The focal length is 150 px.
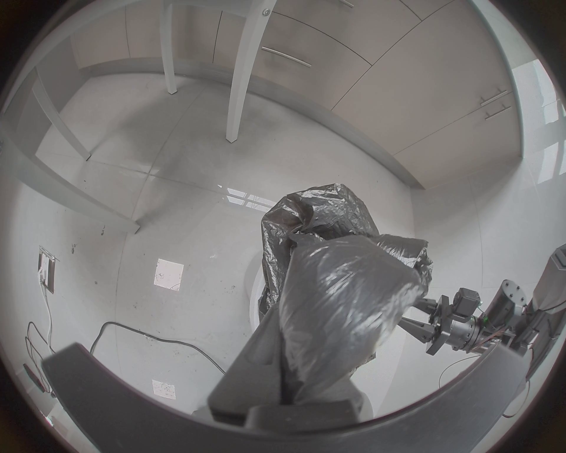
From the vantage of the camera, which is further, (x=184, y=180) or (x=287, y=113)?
(x=287, y=113)

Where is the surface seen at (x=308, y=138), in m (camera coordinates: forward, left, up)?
(0.545, -0.101, 0.344)

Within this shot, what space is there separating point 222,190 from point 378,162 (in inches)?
31.84

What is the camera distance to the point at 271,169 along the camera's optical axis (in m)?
0.457

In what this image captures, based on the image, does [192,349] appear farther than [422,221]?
No

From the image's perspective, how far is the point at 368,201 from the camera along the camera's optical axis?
61.6 centimetres

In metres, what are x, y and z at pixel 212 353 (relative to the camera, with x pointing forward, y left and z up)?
(0.299, 0.182, -0.328)

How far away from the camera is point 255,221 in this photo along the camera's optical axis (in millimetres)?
410

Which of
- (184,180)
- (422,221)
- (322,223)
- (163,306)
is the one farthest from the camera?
(422,221)

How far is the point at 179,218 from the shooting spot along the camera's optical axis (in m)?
0.335

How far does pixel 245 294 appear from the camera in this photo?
0.366 m

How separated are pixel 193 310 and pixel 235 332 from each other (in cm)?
12.1

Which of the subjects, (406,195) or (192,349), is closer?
(192,349)

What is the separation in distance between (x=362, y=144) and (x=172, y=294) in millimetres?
928

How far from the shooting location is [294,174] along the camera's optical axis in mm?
486

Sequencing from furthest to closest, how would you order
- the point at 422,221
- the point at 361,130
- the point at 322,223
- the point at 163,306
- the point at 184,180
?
the point at 422,221 > the point at 361,130 > the point at 184,180 > the point at 163,306 > the point at 322,223

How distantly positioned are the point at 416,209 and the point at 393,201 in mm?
263

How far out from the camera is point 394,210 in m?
0.702

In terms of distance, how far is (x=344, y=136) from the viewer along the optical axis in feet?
2.063

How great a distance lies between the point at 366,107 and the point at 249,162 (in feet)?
1.512

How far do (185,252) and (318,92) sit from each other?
635 millimetres

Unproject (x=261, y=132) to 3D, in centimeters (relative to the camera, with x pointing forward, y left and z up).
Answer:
(46.9, 7.3, 31.9)

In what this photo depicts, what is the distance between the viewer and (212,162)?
391 millimetres
